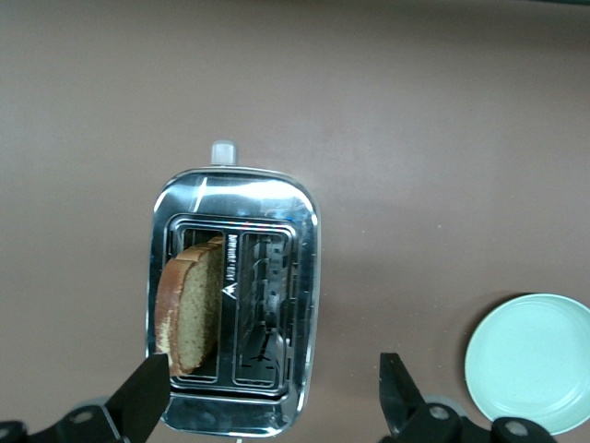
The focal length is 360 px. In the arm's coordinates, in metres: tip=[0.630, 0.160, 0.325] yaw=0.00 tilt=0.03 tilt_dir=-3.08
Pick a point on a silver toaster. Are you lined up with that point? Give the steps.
Silver toaster: at (237, 277)
Going straight down, the gripper lands at: (292, 279)
Gap right in the image ≈ -0.050 m
Gap up in the image ≈ 0.002 m
Image right, in the arm's axes = (cos(yaw), sin(yaw)) = (cos(0.00), sin(0.00)) = (1.000, 0.000)
Image up, in the arm's axes = (-sin(yaw), cos(yaw)) = (0.000, 1.000)
Move = gap right * image right + gap up * image up = -0.050 * (1.000, 0.000) + 0.002 * (0.000, 1.000) = (-0.050, 0.002) m
Target = tip + move = (0.630, 0.160) + (-0.050, 0.002) = (0.580, 0.162) m
Distance to move = sqrt((-0.050)^2 + 0.002^2) = 0.050 m
Lined up (within 0.02 m)? 0.050 >= 0.02, so no
